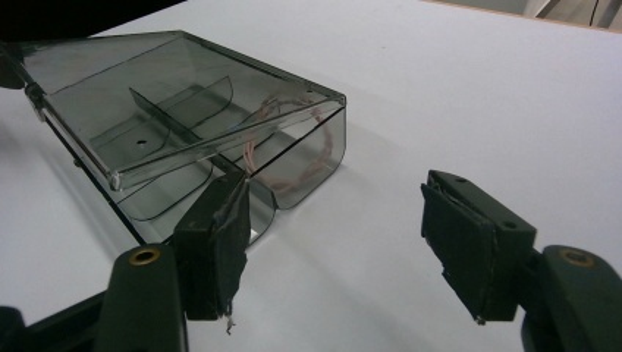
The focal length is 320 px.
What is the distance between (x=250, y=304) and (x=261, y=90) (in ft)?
0.47

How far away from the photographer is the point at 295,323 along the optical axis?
144mm

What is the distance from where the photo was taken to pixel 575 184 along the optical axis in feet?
0.59

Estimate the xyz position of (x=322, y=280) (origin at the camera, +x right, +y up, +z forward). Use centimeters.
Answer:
(0.6, -5.2, 15.7)

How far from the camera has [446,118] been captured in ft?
0.76

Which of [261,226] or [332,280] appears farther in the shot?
[261,226]

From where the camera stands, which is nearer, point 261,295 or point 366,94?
point 261,295

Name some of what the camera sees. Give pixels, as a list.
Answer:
- thin pinkish cord (294, 138)

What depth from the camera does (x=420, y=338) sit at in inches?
5.30

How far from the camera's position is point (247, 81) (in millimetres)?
236

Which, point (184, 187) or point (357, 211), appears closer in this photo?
point (357, 211)

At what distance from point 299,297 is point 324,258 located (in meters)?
0.02

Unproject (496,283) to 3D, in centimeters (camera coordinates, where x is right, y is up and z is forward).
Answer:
(3.9, -2.3, 6.7)

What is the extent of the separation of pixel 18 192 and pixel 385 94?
281mm

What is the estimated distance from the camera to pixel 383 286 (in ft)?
0.50

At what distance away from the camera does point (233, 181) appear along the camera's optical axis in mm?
94

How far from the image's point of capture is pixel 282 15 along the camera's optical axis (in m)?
0.41

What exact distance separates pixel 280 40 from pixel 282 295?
28.9 centimetres
